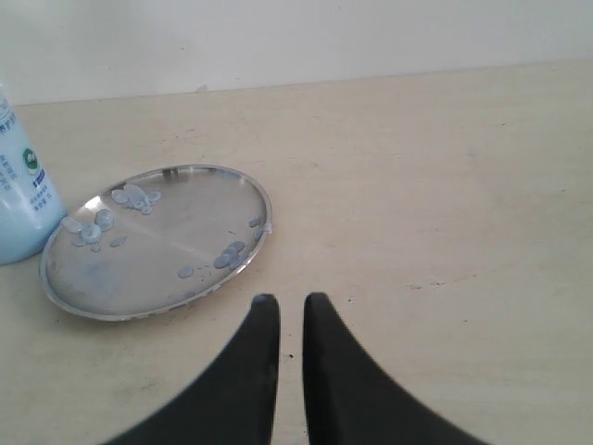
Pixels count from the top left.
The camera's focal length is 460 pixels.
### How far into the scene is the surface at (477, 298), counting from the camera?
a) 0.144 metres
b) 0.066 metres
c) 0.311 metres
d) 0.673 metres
c

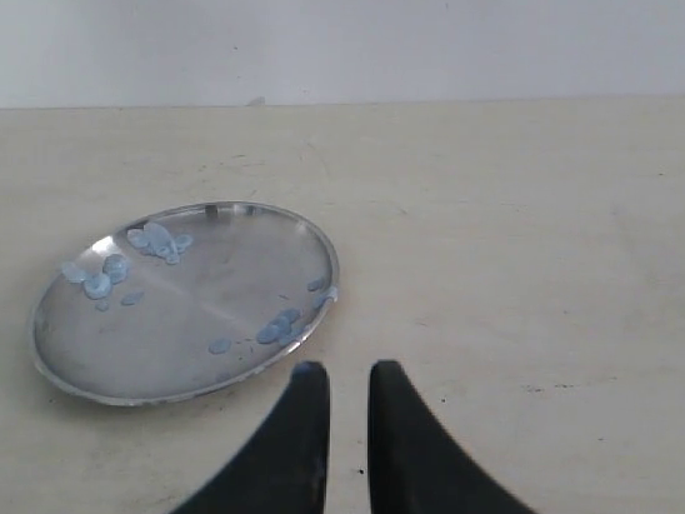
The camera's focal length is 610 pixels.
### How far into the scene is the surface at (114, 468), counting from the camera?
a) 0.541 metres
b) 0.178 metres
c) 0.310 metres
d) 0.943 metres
c

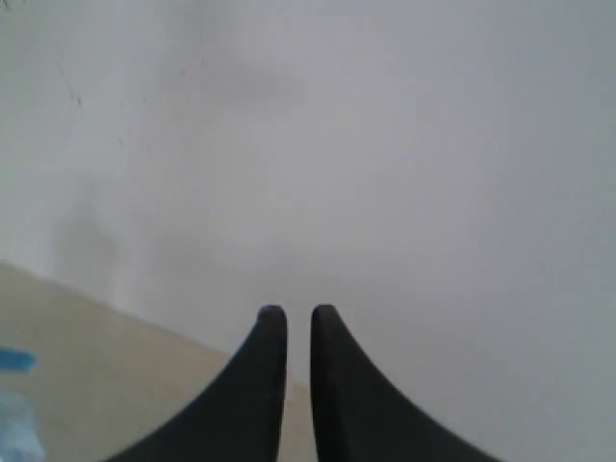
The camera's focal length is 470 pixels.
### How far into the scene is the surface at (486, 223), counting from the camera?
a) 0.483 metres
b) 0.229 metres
a

